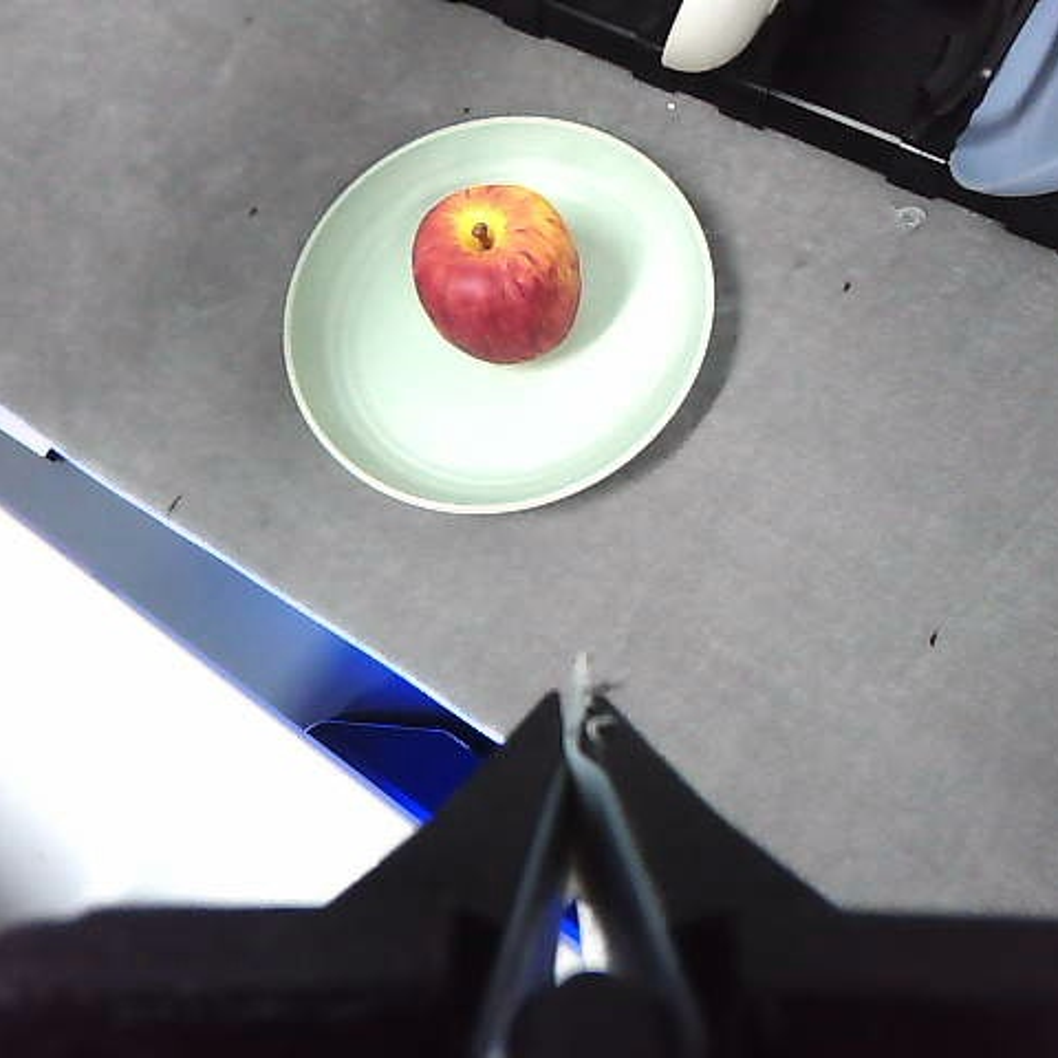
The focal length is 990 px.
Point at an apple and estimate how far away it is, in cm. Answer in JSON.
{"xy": [494, 247], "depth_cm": 40.8}
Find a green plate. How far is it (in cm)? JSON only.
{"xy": [450, 430], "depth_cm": 45.8}
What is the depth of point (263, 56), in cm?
54.1
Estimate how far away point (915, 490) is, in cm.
42.5
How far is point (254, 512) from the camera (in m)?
0.464
